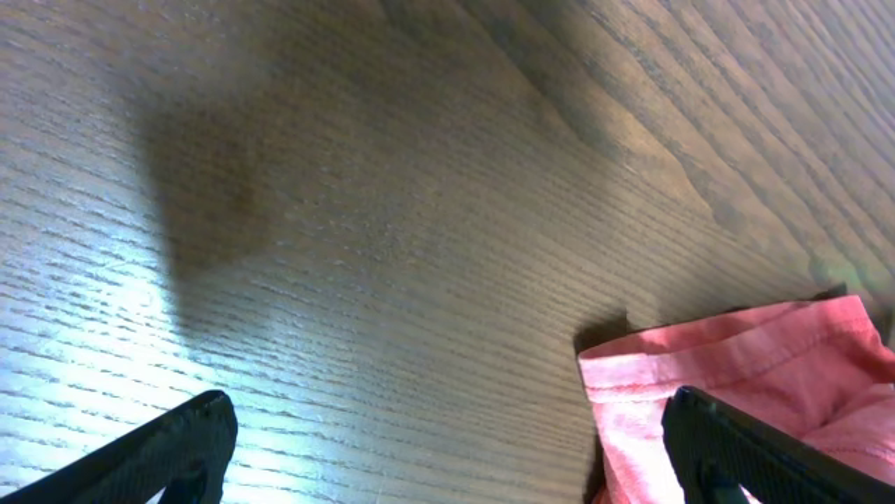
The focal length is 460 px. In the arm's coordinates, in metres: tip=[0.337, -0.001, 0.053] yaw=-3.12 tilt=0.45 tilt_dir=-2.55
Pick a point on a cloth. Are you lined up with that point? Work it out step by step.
Cloth: pixel (790, 359)
Spot straight below the gripper: (374, 311)
Error right in the image ≈ 0.225 m
Error up in the image ≈ -0.055 m
Image right, in the arm's axes = (cos(yaw), sin(yaw)) = (cos(-3.12), sin(-3.12)) = (-1.000, -0.022)
Image up, in the arm's axes = (-sin(yaw), cos(yaw)) = (0.022, -1.000)
Move = error right × image right + error up × image up = 0.225 × (-1.000, -0.022) + (-0.055) × (0.022, -1.000) = (-0.226, 0.050) m
Target = tip + move = (0.337, -0.001) + (-0.226, 0.050) = (0.111, 0.049) m
Length of the move = √((-0.226)² + 0.050²) = 0.231 m
Lined up (within 0.02 m)? 0.231 ≥ 0.02, so no
